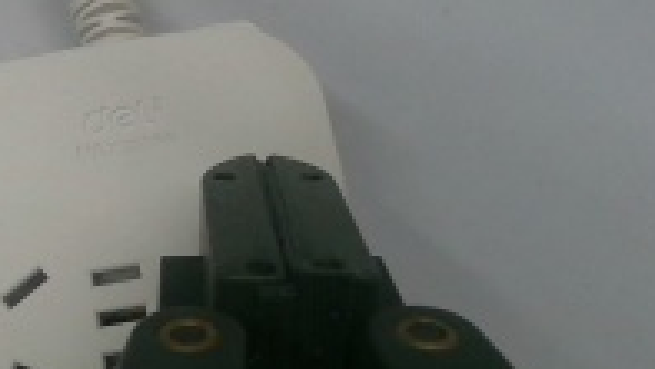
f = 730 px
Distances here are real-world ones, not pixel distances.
Q1. how far is it the spot at pixel (546, 38) to the spot at pixel (580, 287)
A rough figure will do. Don't use digits.
A1. Fifty-five millimetres.

Q2. In this picture, how far from the camera is the power strip at (121, 224)? A rough figure will do. Don't use digits. Write 'absent' for anything that's not in the picture.
A2. One hundred nine millimetres.

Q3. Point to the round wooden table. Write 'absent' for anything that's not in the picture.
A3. absent

